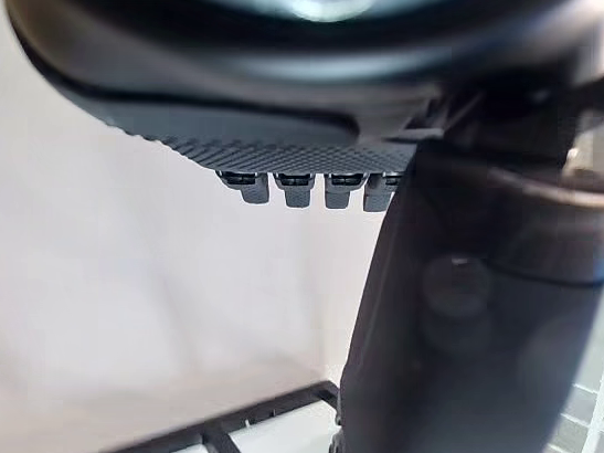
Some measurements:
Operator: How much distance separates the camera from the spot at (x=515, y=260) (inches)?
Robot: That's 1.8 in.
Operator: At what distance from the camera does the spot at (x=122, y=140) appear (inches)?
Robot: Maybe 15.1 in.
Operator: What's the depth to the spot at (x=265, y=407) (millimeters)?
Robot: It's roughly 624 mm from the lens.
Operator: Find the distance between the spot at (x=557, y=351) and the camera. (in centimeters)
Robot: Looks like 4.6 cm.
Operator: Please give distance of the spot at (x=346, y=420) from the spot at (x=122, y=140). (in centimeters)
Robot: It comes to 40.2 cm.
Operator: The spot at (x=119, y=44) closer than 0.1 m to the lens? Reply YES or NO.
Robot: YES
